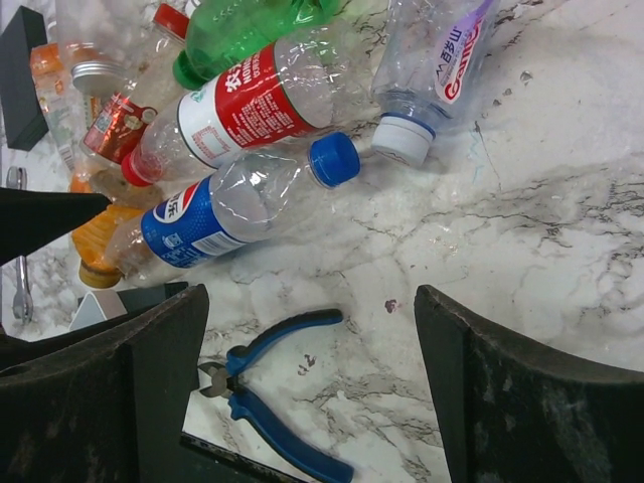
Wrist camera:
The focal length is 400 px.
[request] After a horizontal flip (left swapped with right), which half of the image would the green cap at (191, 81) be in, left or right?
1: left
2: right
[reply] 2
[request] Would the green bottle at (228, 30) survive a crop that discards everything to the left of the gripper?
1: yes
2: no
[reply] 2
